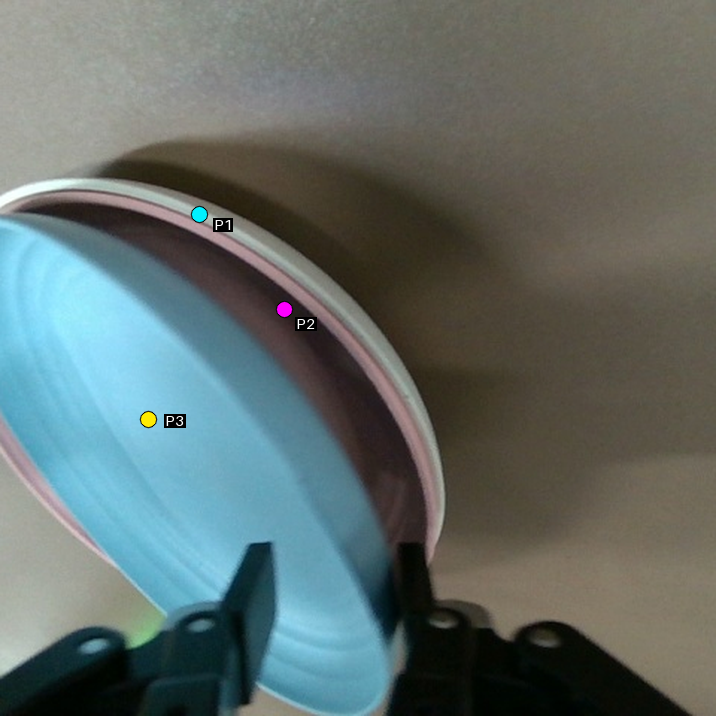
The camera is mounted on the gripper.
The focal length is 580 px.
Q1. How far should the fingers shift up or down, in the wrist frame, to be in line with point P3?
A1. I'd say 32 millimetres up.

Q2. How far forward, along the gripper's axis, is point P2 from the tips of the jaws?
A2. Point P2 is 10 millimetres ahead.

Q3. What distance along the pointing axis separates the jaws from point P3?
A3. Still 55 millimetres.

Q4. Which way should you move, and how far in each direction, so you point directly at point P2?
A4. I'd say 15 millimetres to the left and 74 millimetres up.

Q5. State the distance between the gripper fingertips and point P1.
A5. Approximately 104 millimetres.

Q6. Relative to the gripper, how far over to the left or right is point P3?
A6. Approximately 72 millimetres to the left.

